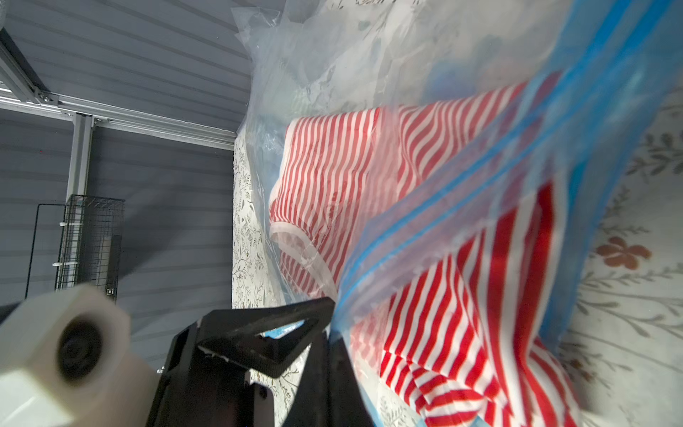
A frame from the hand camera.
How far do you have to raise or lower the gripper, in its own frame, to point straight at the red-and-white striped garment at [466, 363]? Down by 5.9 centimeters
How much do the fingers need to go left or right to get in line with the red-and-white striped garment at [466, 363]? Right by 8.4 centimeters
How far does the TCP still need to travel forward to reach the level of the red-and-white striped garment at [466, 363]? Around 3.2 centimeters
